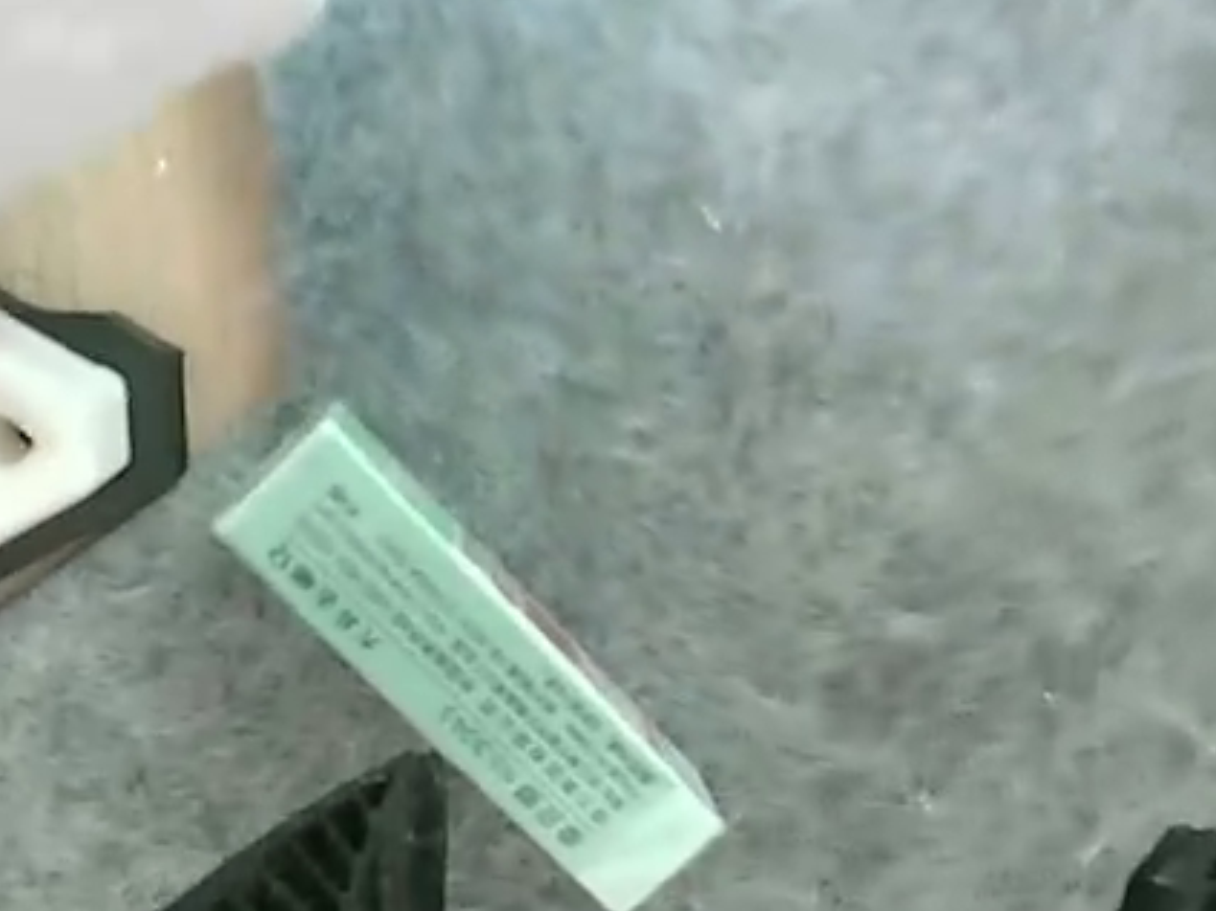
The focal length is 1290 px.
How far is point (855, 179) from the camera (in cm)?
13.2
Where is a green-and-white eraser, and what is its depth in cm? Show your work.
Location: (337, 527)
Edges: (270, 461), (677, 868)
Size in the image = sqrt((677 - 270)^2 + (868 - 461)^2) = 576 px
Actual size ≈ 5.7 cm
Depth = focal length * actual size / size in the image = 1290 * 5.7 / 576 = 12.8 cm
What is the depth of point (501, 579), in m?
0.132
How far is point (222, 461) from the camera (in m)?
0.134
